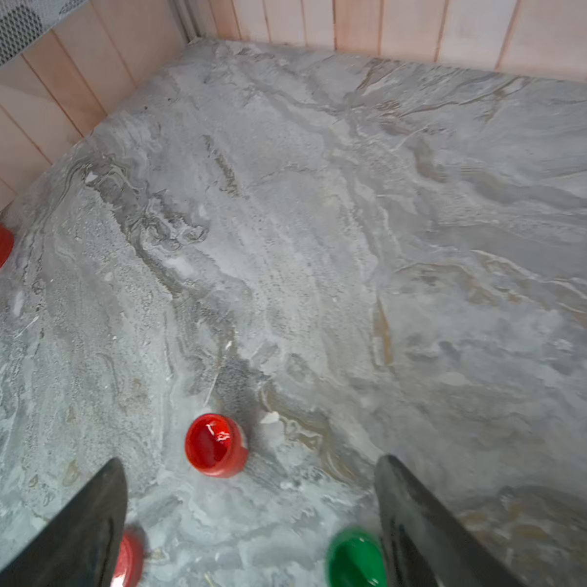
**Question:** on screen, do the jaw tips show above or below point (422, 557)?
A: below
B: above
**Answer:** B

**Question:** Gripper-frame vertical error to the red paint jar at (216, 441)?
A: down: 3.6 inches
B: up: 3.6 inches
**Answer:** A

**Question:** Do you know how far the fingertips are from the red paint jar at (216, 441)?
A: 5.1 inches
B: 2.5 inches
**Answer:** A

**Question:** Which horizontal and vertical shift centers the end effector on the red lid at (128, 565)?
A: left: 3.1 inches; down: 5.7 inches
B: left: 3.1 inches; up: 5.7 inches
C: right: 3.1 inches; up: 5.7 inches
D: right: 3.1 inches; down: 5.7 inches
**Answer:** A

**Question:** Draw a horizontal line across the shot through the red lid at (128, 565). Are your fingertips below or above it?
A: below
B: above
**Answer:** B

